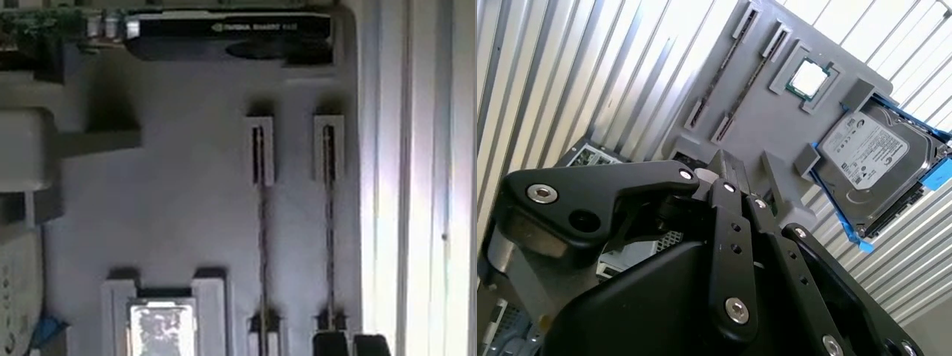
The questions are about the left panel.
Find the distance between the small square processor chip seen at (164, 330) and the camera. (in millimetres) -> 372
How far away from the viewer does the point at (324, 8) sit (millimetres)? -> 364
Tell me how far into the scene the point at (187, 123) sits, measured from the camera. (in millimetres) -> 370
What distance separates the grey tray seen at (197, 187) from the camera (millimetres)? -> 373
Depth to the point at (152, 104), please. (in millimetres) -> 371
